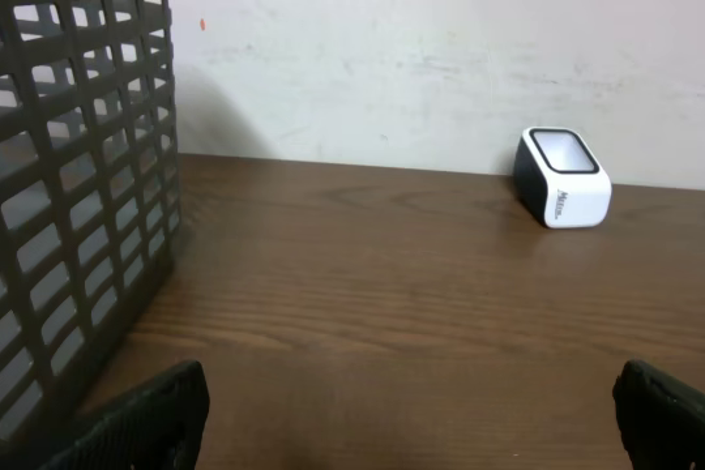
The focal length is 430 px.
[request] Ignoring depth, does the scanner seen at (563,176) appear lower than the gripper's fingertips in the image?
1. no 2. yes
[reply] 1
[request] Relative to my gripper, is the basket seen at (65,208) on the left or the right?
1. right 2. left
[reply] 2
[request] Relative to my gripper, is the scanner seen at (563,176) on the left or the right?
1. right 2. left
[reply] 1
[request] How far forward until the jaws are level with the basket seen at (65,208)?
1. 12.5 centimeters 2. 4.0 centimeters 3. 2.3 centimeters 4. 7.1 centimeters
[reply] 1
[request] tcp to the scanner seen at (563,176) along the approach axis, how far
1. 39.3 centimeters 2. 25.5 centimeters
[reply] 1
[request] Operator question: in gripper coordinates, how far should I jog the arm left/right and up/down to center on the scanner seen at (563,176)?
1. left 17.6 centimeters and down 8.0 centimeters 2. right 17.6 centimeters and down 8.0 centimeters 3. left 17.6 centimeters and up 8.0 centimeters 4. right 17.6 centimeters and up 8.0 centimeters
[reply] 2
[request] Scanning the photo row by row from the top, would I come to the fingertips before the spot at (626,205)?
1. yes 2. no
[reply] 2
